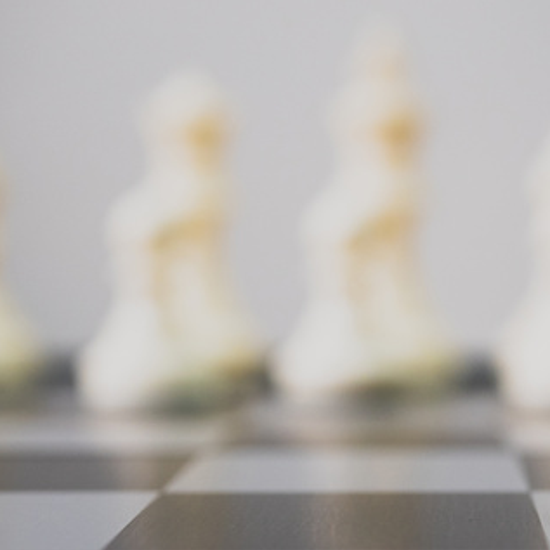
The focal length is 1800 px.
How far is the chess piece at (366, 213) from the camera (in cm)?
39.1
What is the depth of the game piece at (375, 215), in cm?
39.1
